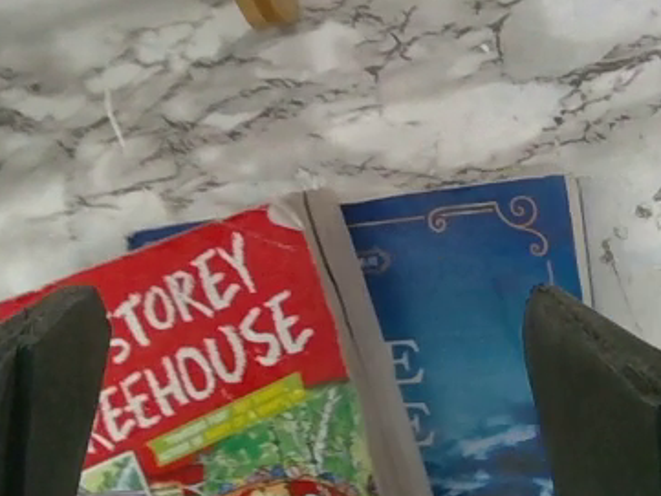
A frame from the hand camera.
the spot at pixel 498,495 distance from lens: 23 centimetres.
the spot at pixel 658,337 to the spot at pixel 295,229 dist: 12 centimetres.
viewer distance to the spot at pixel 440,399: 23 centimetres.
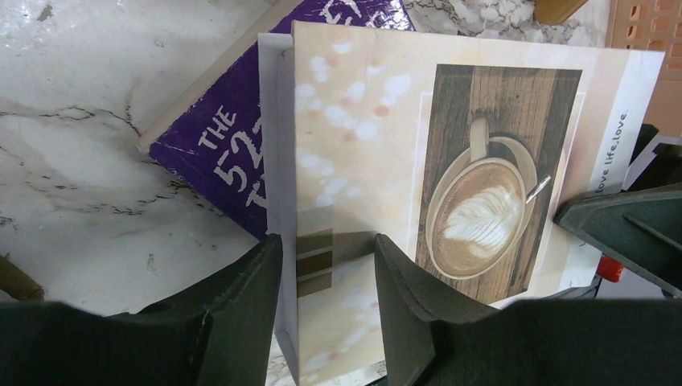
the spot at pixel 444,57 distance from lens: 13 centimetres.
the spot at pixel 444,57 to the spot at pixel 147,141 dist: 12 centimetres.
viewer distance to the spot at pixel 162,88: 15 centimetres.
